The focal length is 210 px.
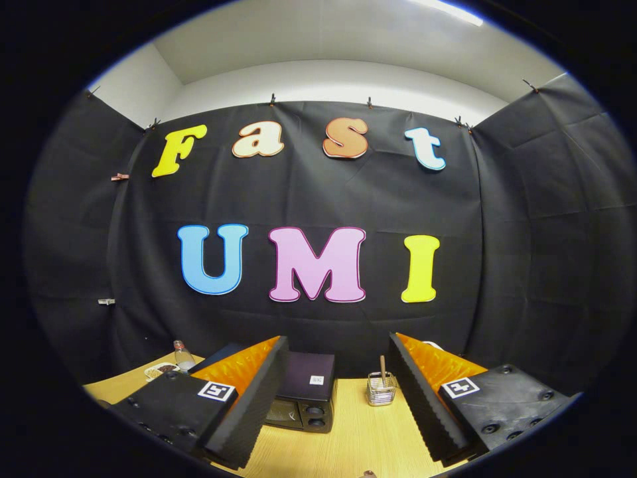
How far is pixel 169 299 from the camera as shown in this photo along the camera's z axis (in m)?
0.798

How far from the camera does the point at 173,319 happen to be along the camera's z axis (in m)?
0.786

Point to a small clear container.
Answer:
[380, 390]

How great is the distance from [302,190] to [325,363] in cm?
74.3

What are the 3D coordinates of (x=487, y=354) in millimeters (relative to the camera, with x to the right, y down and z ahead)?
(822, 672, 645)

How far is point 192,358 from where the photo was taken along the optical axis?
49.7cm

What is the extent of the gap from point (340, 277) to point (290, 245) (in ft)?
0.771

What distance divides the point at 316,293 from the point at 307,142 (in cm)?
73.6

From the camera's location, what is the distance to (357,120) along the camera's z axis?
2.884 ft

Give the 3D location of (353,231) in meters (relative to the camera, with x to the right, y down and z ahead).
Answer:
(0.137, -0.034, 0.822)

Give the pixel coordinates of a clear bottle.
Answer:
(182, 356)

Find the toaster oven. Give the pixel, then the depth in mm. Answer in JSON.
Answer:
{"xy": [304, 394], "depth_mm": 387}

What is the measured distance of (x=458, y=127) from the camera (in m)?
0.901

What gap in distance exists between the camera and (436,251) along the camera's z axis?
0.810 meters

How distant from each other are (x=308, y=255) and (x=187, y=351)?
2.022 ft

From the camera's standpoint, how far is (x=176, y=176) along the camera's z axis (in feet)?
2.837

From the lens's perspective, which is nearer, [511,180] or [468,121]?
[511,180]

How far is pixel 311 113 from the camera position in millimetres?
888

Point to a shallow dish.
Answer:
(160, 370)

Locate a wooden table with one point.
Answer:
(348, 438)
